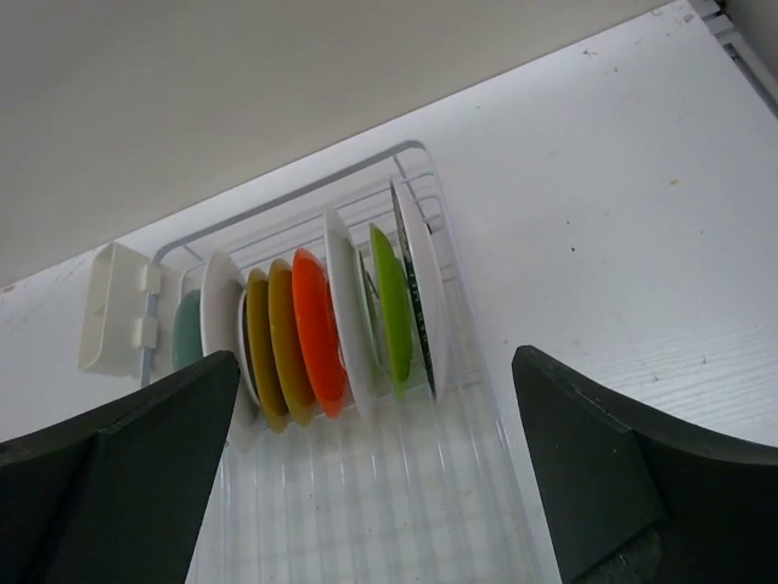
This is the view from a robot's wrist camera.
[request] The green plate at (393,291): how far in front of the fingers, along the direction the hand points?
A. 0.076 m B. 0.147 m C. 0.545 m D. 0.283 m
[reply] B.
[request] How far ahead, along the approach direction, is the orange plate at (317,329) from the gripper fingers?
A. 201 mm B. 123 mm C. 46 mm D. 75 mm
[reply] B.
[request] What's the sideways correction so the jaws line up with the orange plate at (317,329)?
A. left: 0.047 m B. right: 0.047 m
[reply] A.
